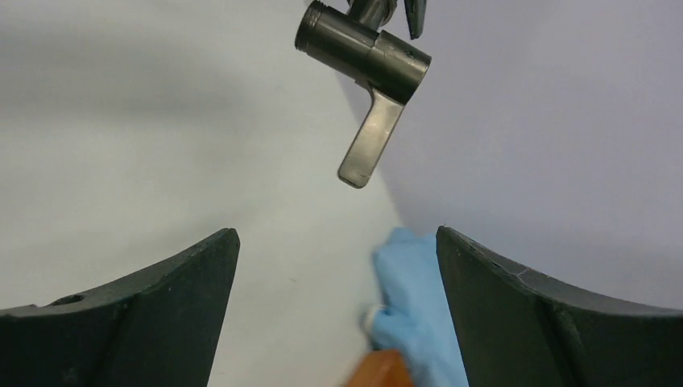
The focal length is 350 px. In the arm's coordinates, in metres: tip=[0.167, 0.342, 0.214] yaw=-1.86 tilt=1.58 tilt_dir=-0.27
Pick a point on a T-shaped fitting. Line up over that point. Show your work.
T-shaped fitting: pixel (363, 52)
Where the gripper would land: (104, 331)
Offset right in the image: about -0.026 m, after correcting for the viewing angle (in raw pixels, the point is right of the landing spot)
Offset up in the image: about 0.075 m
Image right, in the arm's axes = (cos(yaw), sin(yaw)) = (cos(-1.86), sin(-1.86)) = (-0.285, -0.958)
Image up, in the arm's axes = (-sin(yaw), cos(yaw)) = (0.958, -0.285)
Move = offset right * image right + offset up * image up = -0.026 * (-0.285, -0.958) + 0.075 * (0.958, -0.285) = (0.079, 0.004) m
Goal = tip + move = (0.167, 0.342) + (0.079, 0.004) = (0.246, 0.346) m
Length of the move = sqrt(0.079^2 + 0.004^2) = 0.079 m
Lined up before moving (within 0.02 m)? 0.079 >= 0.02, so no
